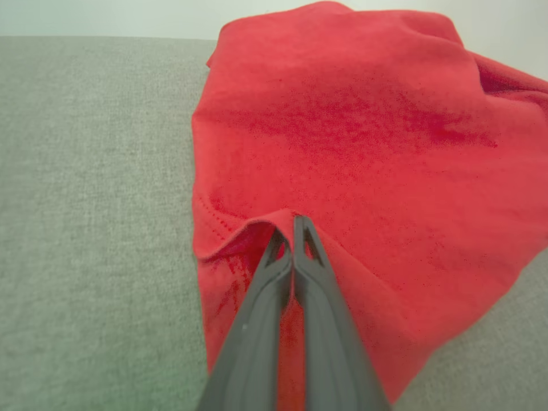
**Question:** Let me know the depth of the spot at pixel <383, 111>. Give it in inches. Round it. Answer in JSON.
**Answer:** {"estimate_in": 7}

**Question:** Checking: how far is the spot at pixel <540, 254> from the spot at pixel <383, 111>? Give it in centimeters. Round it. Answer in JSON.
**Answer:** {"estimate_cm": 14}

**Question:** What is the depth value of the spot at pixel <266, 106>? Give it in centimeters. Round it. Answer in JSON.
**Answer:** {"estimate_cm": 16}

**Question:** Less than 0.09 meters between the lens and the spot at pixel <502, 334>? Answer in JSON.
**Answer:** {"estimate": false}

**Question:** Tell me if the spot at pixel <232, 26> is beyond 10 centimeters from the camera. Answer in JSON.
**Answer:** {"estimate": true}

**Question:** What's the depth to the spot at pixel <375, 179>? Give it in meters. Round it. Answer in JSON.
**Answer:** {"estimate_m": 0.17}

